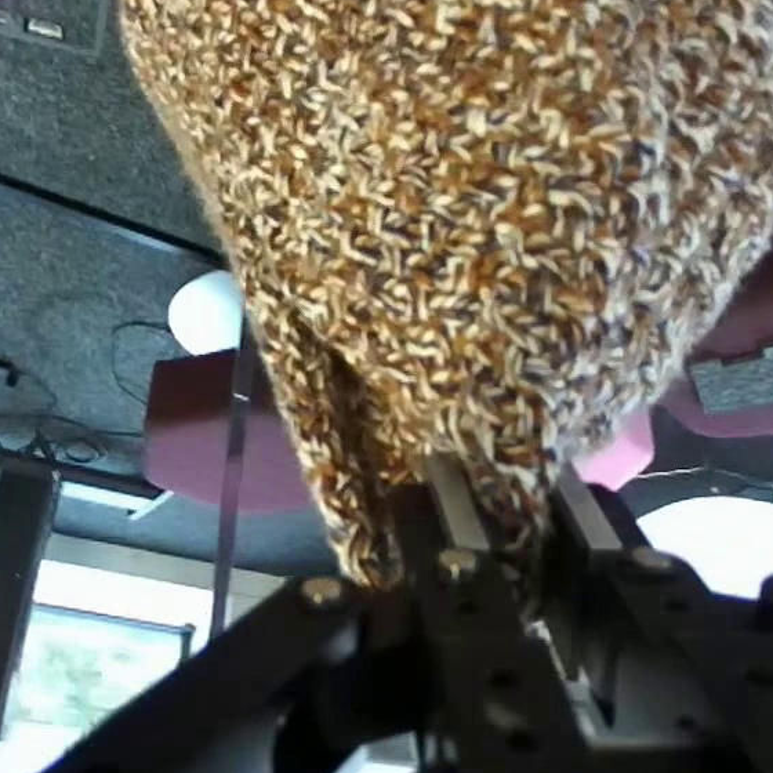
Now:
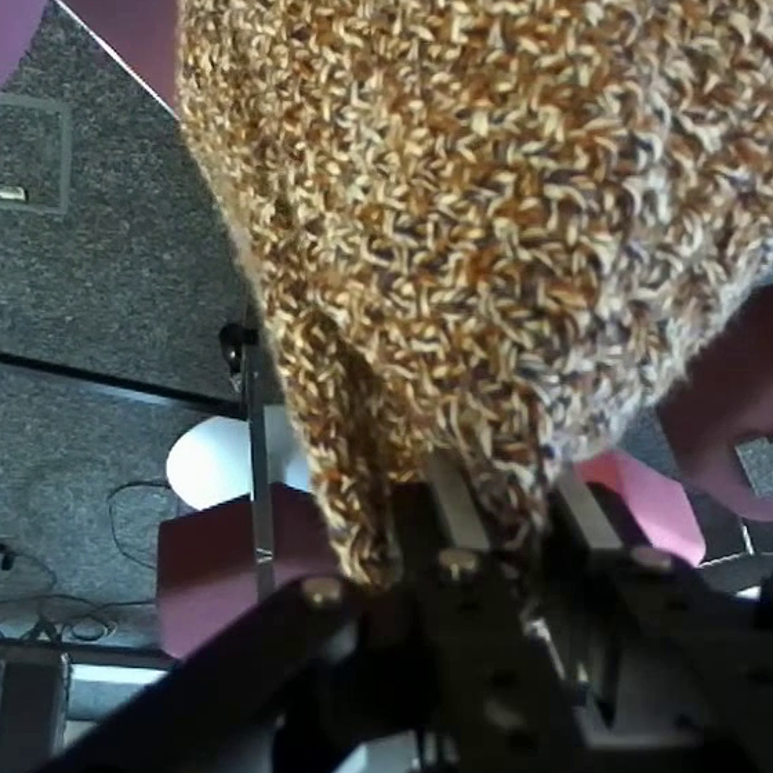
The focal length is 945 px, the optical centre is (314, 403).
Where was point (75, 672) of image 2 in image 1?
[64, 489]
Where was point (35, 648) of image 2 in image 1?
[30, 461]
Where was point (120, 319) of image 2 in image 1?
[140, 165]
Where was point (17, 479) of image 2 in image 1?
[28, 303]
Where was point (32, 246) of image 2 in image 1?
[64, 84]
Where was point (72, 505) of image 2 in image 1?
[78, 335]
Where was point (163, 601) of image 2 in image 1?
[150, 434]
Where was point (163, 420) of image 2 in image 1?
[170, 267]
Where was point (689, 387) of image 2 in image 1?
hidden
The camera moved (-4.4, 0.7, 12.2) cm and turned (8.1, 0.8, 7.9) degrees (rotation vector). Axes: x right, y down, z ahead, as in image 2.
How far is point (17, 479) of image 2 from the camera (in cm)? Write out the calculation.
Same point in image 1: (28, 303)
Lens distortion: small
With the camera's turn undone = (28, 303) rotated by (-8.1, -0.8, -7.9) degrees = (12, 478)
Shift in x = 12 − 17 = -5 px, too small to triangulate
Depth by eye ≈ 211.0 cm
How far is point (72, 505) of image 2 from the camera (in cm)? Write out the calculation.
Same point in image 1: (78, 335)
Lens distortion: small
With the camera's turn undone = (78, 335) rotated by (-8.1, -0.8, -7.9) degrees = (65, 503)
Shift in x = 65 − 72 = -7 px, too small to triangulate
Depth by eye ≈ 221.4 cm
